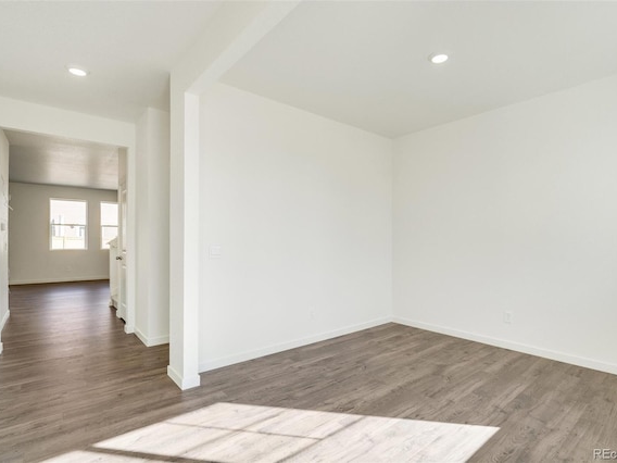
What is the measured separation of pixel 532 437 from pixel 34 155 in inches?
314

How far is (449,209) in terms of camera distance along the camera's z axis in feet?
14.0

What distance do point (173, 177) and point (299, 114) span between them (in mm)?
1733

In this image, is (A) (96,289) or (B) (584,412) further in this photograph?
(A) (96,289)

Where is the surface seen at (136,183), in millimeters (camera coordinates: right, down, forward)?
(-2249, -633, 4287)

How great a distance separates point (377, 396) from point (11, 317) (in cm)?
575

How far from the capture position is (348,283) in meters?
4.36

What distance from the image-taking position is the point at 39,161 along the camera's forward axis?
6.38 meters

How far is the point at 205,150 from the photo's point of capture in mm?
3178

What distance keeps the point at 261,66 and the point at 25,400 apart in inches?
130

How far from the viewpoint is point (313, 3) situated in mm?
2099

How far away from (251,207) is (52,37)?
2.03m

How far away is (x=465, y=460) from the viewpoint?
1.85 meters

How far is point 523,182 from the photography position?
3.60 metres

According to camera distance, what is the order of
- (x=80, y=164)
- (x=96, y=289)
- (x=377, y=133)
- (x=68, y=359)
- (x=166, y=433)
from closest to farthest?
(x=166, y=433)
(x=68, y=359)
(x=377, y=133)
(x=80, y=164)
(x=96, y=289)

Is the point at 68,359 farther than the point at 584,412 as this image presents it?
Yes

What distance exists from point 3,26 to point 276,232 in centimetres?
266

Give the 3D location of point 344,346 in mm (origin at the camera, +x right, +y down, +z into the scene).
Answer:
(435, 1360, 3828)

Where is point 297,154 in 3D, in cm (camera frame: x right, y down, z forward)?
(-13, -91, 386)

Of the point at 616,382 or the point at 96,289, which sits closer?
the point at 616,382

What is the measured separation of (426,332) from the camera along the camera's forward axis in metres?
4.39

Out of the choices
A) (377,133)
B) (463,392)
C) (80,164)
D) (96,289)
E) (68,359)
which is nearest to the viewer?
(463,392)

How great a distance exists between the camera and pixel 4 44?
2534 mm
